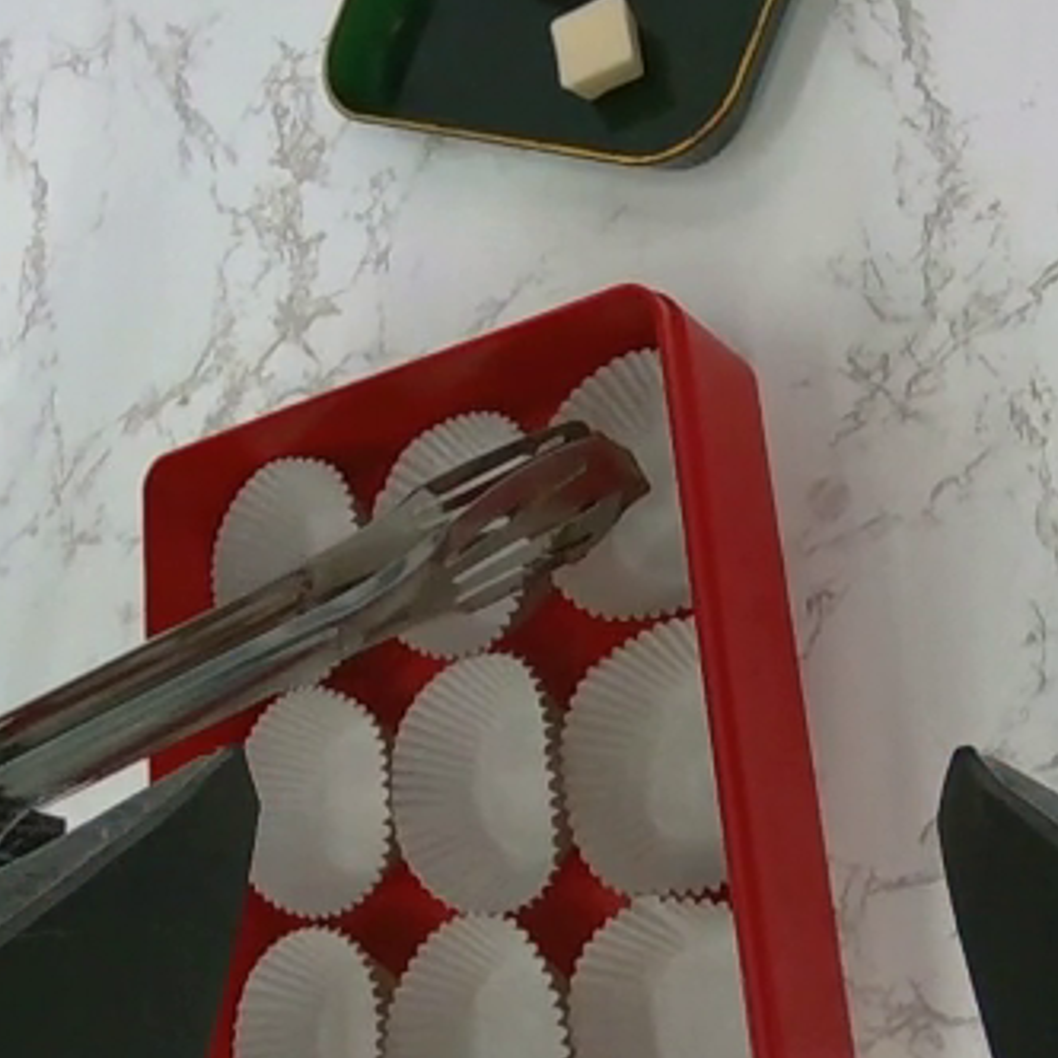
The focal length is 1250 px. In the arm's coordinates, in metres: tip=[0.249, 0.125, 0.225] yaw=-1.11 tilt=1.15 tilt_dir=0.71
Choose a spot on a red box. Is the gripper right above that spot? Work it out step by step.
Red box: pixel (517, 371)
Where the gripper would land: (985, 839)
Error right in the picture ≈ -0.119 m
Error up in the picture ≈ 0.142 m
Picture right, in the arm's axes = (cos(yaw), sin(yaw)) = (cos(-1.11), sin(-1.11)) = (0.445, -0.896)
Picture up, in the arm's axes = (-sin(yaw), cos(yaw)) = (0.896, 0.445)
Move = error right * picture right + error up * picture up = -0.119 * (0.445, -0.896) + 0.142 * (0.896, 0.445) = (0.074, 0.170) m
Goal = tip + move = (0.249, 0.125) + (0.074, 0.170) = (0.323, 0.295) m
Length of the move = sqrt(0.074^2 + 0.170^2) = 0.185 m
Lined up (within 0.02 m)? 0.185 >= 0.02, so no
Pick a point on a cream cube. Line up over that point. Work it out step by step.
Cream cube: pixel (594, 36)
Where the gripper would land: (985, 839)
Error right in the picture ≈ -0.100 m
Error up in the picture ≈ 0.263 m
Picture right, in the arm's axes = (cos(yaw), sin(yaw)) = (cos(-1.11), sin(-1.11)) = (0.445, -0.896)
Picture up, in the arm's axes = (-sin(yaw), cos(yaw)) = (0.896, 0.445)
Move = error right * picture right + error up * picture up = -0.100 * (0.445, -0.896) + 0.263 * (0.896, 0.445) = (0.191, 0.207) m
Goal = tip + move = (0.249, 0.125) + (0.191, 0.207) = (0.440, 0.332) m
Length of the move = sqrt(0.191^2 + 0.207^2) = 0.282 m
Lined up before the move (within 0.02 m)? 0.282 >= 0.02, so no
